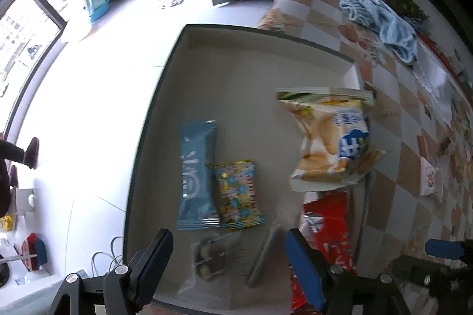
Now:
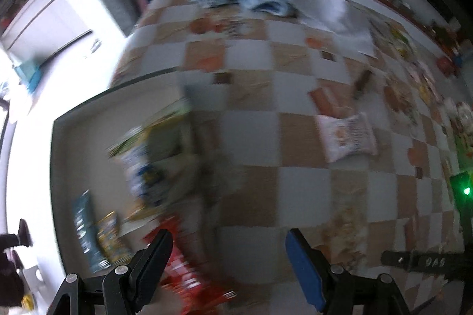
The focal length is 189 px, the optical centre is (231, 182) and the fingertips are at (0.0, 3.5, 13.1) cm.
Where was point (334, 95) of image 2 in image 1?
[427, 146]
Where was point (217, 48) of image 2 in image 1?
[364, 62]
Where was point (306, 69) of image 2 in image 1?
[417, 117]
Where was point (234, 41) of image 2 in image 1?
[376, 64]
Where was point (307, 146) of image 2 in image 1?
[411, 176]
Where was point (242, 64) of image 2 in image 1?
[382, 87]
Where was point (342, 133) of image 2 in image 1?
[431, 177]
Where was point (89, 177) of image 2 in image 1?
[219, 108]
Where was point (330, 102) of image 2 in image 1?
[426, 150]
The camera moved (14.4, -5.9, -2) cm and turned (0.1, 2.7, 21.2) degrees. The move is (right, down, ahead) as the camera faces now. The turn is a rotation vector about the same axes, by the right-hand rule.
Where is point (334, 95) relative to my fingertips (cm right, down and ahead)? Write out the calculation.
Same point in image 1: (427, 146)
Lens distortion: too large to triangulate
Depth by eye ≈ 22.0 cm
Right of the camera ≈ 14.8 cm
Down from the camera ≈ -12.6 cm
From the fingertips = (right, down, depth) − fingertips = (14.8, -12.6, 22.0) − (0.0, 3.5, 13.1) = (14.8, -16.1, 8.9) cm
Would the fingertips close on that exact spot? no
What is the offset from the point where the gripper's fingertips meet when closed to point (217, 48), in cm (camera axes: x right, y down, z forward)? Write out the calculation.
Same point in image 1: (364, 62)
Lens distortion: too large to triangulate
Depth by eye ≈ 22.8 cm
Right of the camera ≈ -2.1 cm
Down from the camera ≈ -20.1 cm
From the fingertips = (right, down, depth) − fingertips = (-2.1, -20.1, 22.8) − (0.0, 3.5, 13.1) = (-2.1, -23.6, 9.7) cm
Would the fingertips close on that exact spot? no
